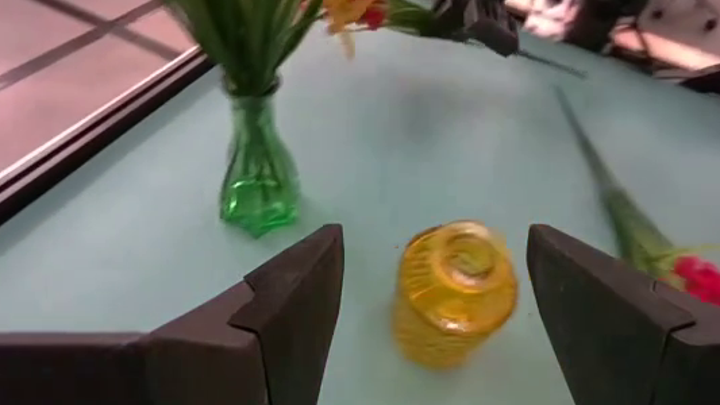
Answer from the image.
Query: Would a robot that believes the yellow vase near (457, 293) is further right than the green vase near (261, 180) in this view be mistaken?
Result: No
Query: Is the green vase near (261, 180)'s pixel column index in the image higher than the yellow vase near (457, 293)'s?
Result: No
